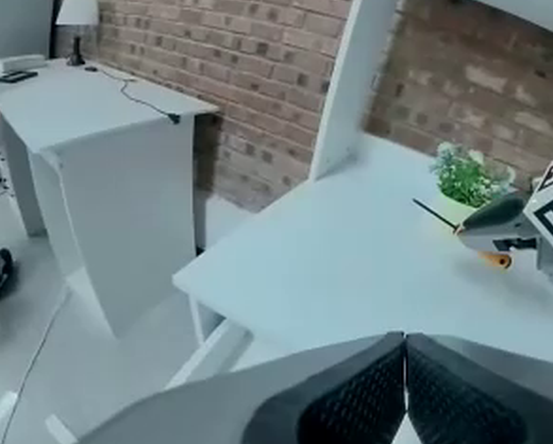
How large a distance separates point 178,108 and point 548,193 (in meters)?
1.04

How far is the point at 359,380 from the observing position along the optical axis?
2.88 inches

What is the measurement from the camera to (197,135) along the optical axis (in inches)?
47.27

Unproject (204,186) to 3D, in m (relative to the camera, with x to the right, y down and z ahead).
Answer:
(-0.310, -0.149, 1.302)

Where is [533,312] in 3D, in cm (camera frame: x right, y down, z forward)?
(39.4, 16.5, 32.5)

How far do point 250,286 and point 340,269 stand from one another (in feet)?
0.42

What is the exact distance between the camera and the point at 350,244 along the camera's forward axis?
0.46 metres

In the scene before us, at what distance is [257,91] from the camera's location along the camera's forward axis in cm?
96.2

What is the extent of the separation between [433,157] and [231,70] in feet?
2.48

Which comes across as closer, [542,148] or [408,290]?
[408,290]

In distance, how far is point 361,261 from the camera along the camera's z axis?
425 mm

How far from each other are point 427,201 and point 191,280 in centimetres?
52.6

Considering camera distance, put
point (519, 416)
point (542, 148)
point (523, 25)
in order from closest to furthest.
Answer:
point (519, 416)
point (523, 25)
point (542, 148)

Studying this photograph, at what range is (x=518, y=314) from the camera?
12.82 inches

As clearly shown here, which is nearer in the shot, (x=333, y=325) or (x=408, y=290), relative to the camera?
(x=333, y=325)

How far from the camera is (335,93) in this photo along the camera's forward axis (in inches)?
20.38

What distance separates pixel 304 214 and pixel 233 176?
72.3 centimetres

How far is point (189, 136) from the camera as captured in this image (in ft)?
3.34

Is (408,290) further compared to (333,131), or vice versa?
(333,131)

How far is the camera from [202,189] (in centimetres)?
131.7

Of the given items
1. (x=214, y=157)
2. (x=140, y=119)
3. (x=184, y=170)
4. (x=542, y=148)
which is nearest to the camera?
(x=542, y=148)

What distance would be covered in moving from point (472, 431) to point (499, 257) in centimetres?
34.2

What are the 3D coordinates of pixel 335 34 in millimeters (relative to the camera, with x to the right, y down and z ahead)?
(131, -546, 737)
